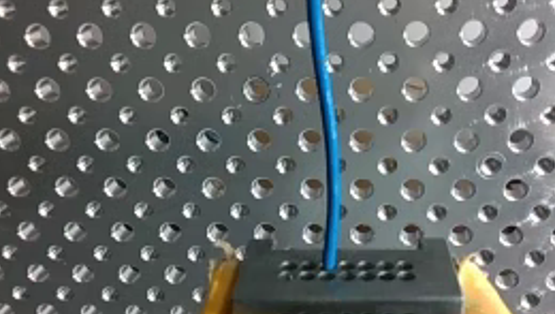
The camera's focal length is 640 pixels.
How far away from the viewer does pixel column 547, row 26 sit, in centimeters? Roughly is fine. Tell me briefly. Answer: Pixel column 547, row 26 lies at roughly 22 cm from the camera.
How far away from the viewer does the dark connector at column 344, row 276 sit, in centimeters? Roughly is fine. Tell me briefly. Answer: The dark connector at column 344, row 276 lies at roughly 12 cm from the camera.
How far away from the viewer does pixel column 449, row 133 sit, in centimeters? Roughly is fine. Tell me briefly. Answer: Pixel column 449, row 133 lies at roughly 24 cm from the camera.
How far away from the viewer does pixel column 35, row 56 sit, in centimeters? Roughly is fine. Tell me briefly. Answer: Pixel column 35, row 56 lies at roughly 25 cm from the camera.
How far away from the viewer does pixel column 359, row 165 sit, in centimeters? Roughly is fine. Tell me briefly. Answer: Pixel column 359, row 165 lies at roughly 25 cm from the camera.
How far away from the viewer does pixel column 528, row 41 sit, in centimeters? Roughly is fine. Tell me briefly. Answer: Pixel column 528, row 41 lies at roughly 23 cm from the camera.
